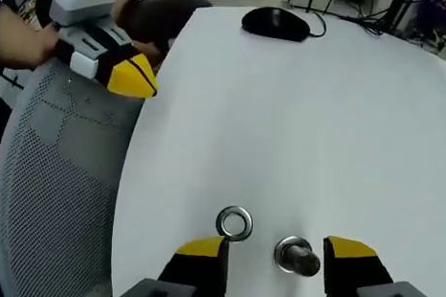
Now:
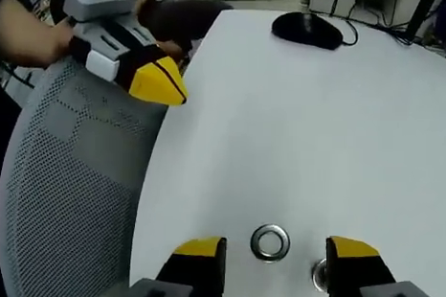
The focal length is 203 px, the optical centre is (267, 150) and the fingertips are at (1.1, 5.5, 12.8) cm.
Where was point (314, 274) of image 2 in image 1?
[276, 254]
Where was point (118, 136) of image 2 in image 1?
[101, 133]
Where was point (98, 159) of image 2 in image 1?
[81, 155]
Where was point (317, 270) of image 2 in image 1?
[279, 250]
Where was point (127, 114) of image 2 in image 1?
[109, 112]
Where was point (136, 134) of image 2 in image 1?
[116, 130]
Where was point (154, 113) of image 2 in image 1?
[131, 109]
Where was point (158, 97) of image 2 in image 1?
[132, 91]
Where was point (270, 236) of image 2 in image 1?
[234, 217]
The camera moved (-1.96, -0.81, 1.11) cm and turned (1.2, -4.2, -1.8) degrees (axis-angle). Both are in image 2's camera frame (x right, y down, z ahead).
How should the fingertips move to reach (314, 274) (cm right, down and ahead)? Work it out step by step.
In image 1: (276, 254)
Lens distortion: too large to triangulate
Depth by eye ≈ 15.0 cm
Right of the camera ≈ 4.1 cm
Down from the camera ≈ 10.8 cm
From the fingertips = (right, down, depth) − fingertips = (4.1, 10.8, 15.0) − (1.1, 5.5, 12.8) = (3.0, 5.3, 2.2) cm
Between the fingers? no
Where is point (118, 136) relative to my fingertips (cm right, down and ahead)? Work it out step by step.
In image 1: (101, 133)
Lens distortion: too large to triangulate
Depth by eye ≈ 18.5 cm
Right of the camera ≈ -17.0 cm
Down from the camera ≈ -1.6 cm
From the fingertips = (right, down, depth) − fingertips = (-17.0, -1.6, 18.5) − (1.1, 5.5, 12.8) = (-18.1, -7.1, 5.7) cm
Between the fingers? no
